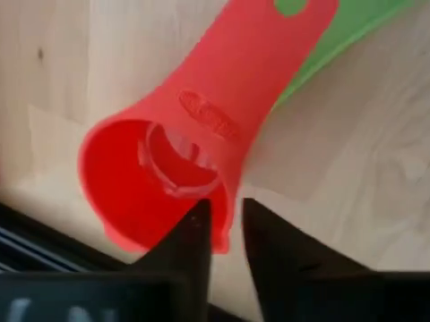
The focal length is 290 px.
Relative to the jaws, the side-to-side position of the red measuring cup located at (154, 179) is 0.034 meters to the left.
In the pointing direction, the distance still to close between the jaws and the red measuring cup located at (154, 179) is 0.042 meters.
